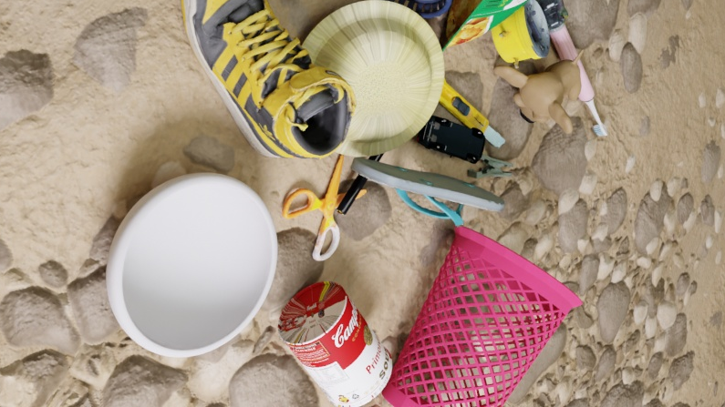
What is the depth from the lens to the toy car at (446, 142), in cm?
107.4
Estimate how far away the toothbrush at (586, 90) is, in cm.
125.3
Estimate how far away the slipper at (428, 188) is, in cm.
100.2
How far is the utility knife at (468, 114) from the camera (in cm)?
110.4
